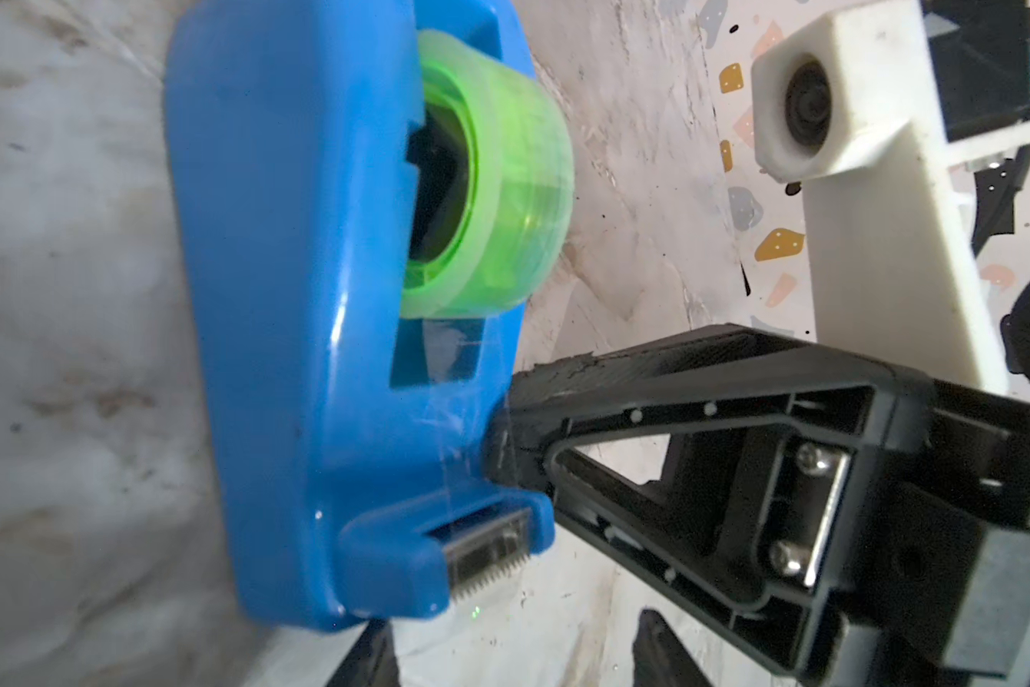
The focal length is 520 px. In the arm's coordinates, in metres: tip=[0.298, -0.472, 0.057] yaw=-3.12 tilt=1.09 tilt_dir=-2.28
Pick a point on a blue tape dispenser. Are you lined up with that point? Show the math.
Blue tape dispenser: at (277, 267)
Spot straight below the gripper: (373, 609)
Error right in the picture ≈ -0.047 m
Error up in the picture ≈ 0.055 m
Picture right, in the arm's axes = (cos(yaw), sin(yaw)) = (cos(-3.12), sin(-3.12)) = (-1.000, -0.022)
Picture up, in the arm's axes = (-sin(yaw), cos(yaw)) = (0.022, -1.000)
Move = error right × picture right + error up × picture up = -0.047 × (-1.000, -0.022) + 0.055 × (0.022, -1.000) = (0.048, -0.054) m
New position = tip + move = (0.298, -0.472) + (0.048, -0.054) = (0.346, -0.526) m
Distance to move = √(0.048² + (-0.054)²) = 0.072 m
Lined up (within 0.02 m)? 0.072 ≥ 0.02, so no
